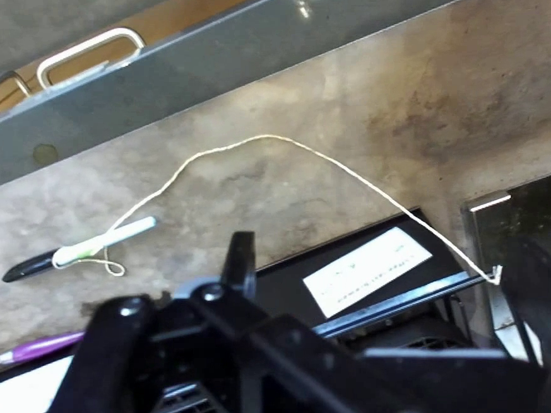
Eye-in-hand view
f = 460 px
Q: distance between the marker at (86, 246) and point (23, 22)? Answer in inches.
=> 35.9
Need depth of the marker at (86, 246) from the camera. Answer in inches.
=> 15.7
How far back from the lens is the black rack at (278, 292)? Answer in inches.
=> 15.6
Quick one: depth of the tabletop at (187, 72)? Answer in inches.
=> 13.4
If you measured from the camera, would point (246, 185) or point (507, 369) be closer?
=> point (507, 369)
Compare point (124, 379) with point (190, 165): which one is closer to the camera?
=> point (124, 379)
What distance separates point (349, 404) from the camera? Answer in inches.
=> 2.8
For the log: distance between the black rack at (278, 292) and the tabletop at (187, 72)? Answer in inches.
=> 7.6
